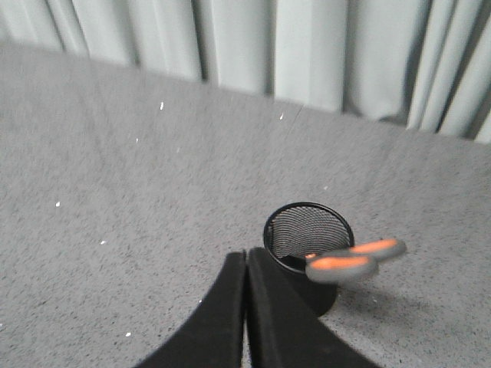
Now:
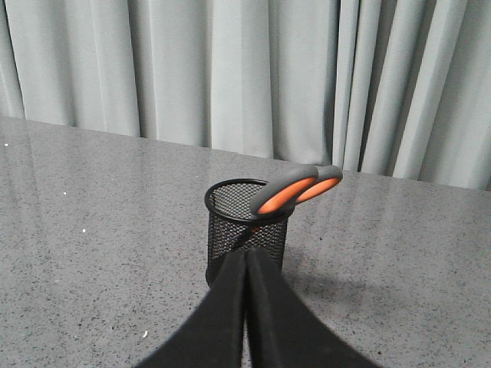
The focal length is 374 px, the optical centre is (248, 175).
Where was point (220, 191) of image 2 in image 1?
[281, 216]
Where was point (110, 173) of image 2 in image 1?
[176, 138]
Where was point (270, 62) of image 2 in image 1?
[347, 3]
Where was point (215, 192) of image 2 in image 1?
[276, 219]
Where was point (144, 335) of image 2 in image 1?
hidden
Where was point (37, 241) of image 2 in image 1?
[119, 230]
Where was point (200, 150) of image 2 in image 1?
[263, 103]
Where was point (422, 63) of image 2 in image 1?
out of view
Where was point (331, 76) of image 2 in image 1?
[422, 20]
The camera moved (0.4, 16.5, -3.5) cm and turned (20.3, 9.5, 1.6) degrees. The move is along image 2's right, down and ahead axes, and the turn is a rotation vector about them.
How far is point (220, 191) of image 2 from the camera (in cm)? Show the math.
In image 1: (281, 216)
Lens distortion: small
Corrected for the turn = (281, 216) rotated by (-20.3, -9.5, -1.6) degrees = (222, 362)
Disparity in y = 362 - 191 = 171 px
Pixels from centre = 362 - 175 = 187 px
Depth = (focal length × move down - pixels from centre × move ahead) / disparity = (374 × 16.5 - 187 × (-3.5)) / 171 = (6171 - (-654.5)) / 171 = 6825.5 / 171 = 39.9 cm
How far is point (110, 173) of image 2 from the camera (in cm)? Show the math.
In image 1: (176, 138)
Lens distortion: small
Corrected for the turn = (176, 138) rotated by (-20.3, -9.5, -1.6) degrees = (106, 278)
Disparity in y = 278 - 173 = 105 px
Pixels from centre = 278 - 175 = 103 px
Depth = (focal length × move down - pixels from centre × move ahead) / disparity = (374 × 16.5 - 103 × (-3.5)) / 105 = (6171 - (-360.5)) / 105 = 6531.5 / 105 = 62.2 cm
